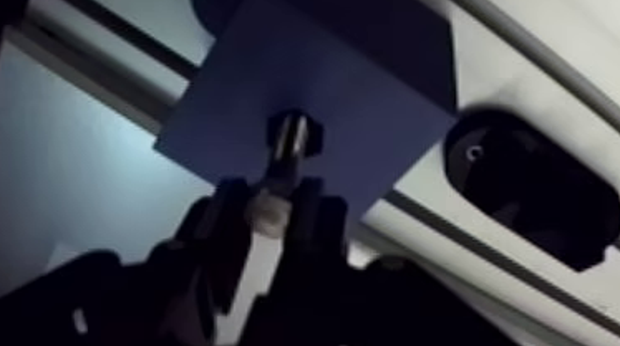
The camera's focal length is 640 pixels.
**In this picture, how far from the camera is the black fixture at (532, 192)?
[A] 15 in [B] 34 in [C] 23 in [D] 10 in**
[D] 10 in

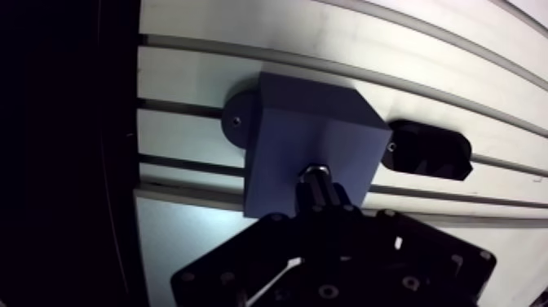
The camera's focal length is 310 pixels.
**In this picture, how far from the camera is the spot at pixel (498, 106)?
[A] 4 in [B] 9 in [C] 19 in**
[B] 9 in

